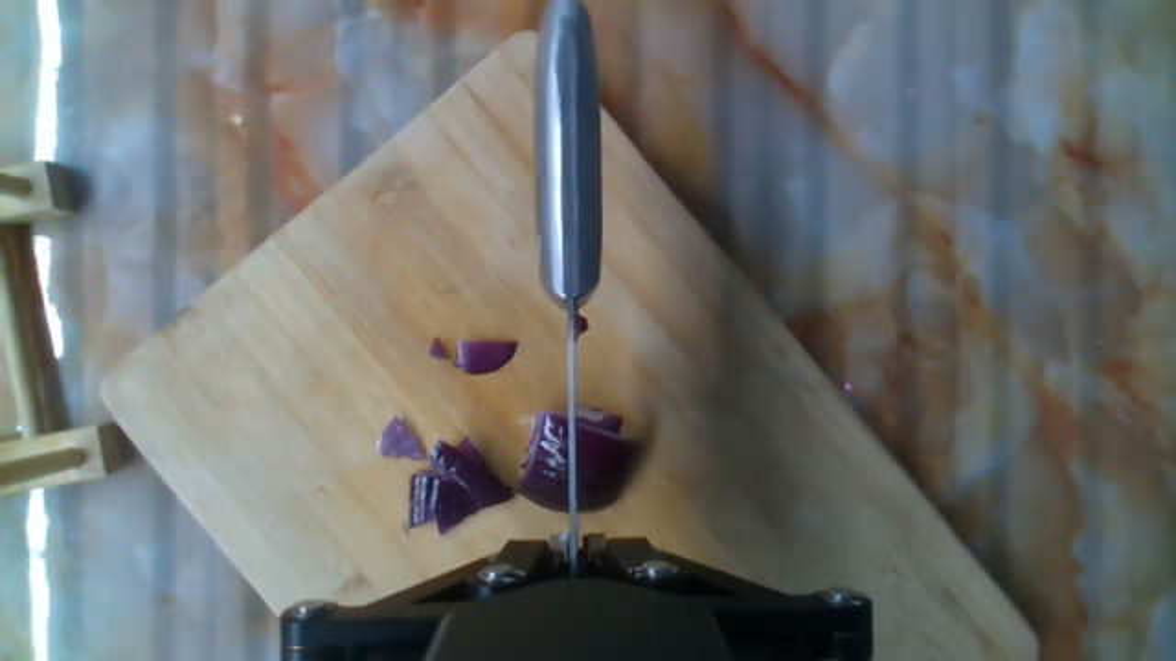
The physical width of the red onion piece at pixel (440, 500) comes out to 26 millimeters.
